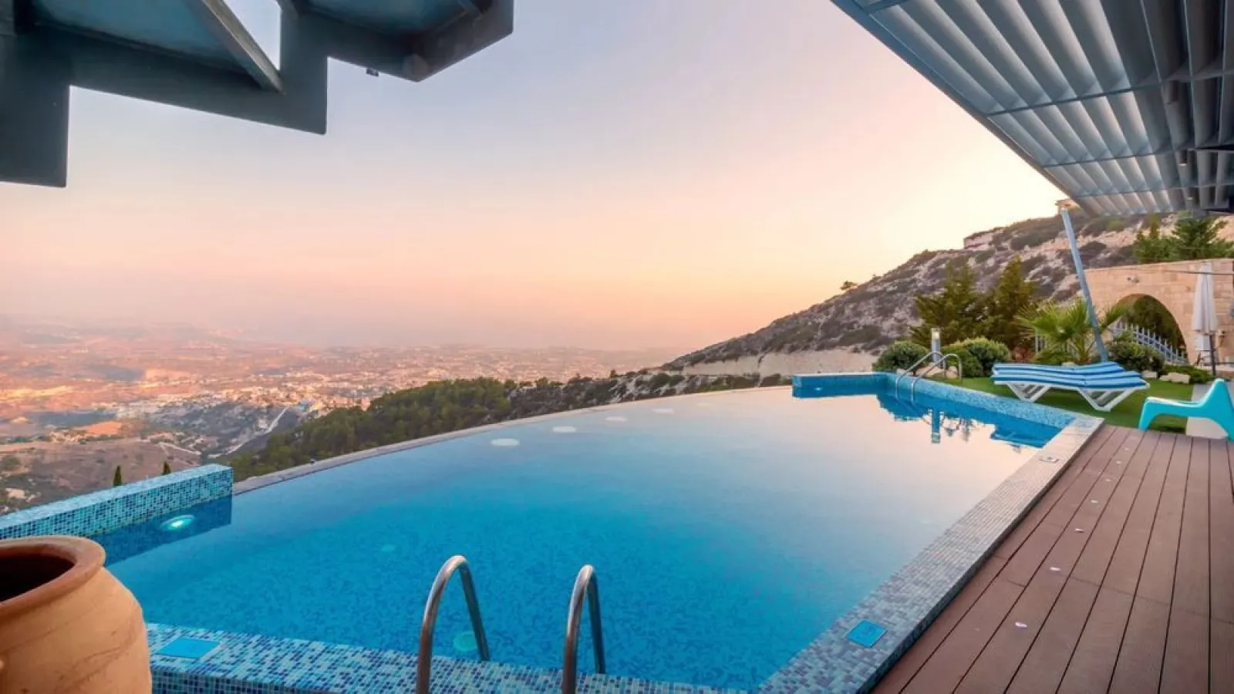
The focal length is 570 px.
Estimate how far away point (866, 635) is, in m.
2.04
